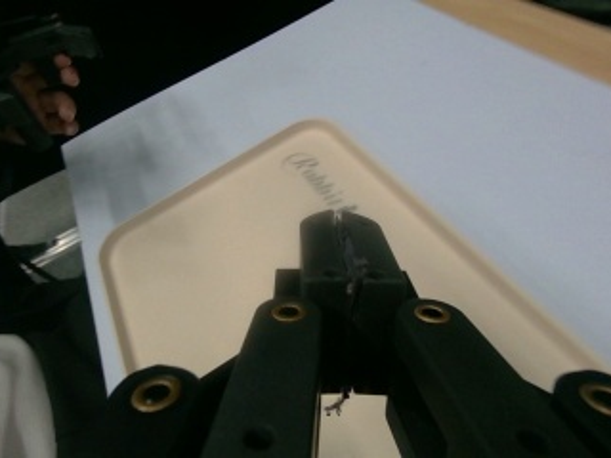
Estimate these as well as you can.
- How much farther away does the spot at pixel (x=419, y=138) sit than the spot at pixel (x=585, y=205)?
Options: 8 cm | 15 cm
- 8 cm
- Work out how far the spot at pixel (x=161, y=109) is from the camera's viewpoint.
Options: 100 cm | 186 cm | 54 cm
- 54 cm
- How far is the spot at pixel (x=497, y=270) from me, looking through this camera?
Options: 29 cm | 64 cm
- 29 cm
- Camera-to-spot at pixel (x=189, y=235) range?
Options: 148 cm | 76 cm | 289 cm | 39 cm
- 39 cm
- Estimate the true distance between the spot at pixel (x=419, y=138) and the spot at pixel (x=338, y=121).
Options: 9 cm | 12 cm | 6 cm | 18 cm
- 9 cm
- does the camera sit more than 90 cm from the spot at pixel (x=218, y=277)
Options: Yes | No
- No
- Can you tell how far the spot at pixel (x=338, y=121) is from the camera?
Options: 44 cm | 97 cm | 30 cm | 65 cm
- 44 cm
